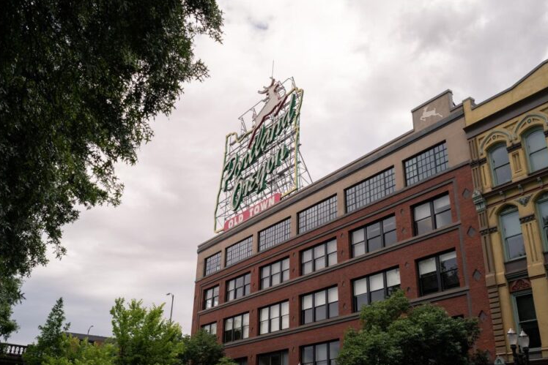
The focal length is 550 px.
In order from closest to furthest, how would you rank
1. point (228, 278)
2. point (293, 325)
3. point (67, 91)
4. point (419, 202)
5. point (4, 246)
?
point (67, 91) < point (4, 246) < point (419, 202) < point (293, 325) < point (228, 278)

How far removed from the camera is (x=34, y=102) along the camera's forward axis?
14947mm

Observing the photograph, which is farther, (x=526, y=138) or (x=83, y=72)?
(x=526, y=138)

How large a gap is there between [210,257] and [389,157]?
84.5ft

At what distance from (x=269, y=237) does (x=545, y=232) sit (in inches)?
1011

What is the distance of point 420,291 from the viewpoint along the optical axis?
104 feet

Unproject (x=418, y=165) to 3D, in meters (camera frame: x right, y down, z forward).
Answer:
(9.09, -1.06, 34.65)

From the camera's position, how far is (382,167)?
121ft

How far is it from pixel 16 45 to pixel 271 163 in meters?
37.3

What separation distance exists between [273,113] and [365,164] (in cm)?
1772

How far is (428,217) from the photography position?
3303 centimetres

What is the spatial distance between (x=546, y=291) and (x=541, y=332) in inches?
71.6

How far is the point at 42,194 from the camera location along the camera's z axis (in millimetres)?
16982

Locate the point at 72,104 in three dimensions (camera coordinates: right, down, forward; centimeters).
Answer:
(-578, -223, 1583)

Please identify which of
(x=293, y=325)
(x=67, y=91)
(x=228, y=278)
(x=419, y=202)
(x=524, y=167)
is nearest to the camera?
(x=67, y=91)

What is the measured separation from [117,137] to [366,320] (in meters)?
14.6

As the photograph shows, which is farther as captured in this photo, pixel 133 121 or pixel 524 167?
pixel 524 167

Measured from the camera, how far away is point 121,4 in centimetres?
1437

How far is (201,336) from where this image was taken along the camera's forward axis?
145ft

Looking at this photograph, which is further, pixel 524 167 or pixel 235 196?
pixel 235 196

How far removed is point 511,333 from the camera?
19721mm

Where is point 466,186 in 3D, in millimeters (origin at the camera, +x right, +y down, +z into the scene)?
(10587, 243, 30372)

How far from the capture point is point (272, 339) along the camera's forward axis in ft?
140
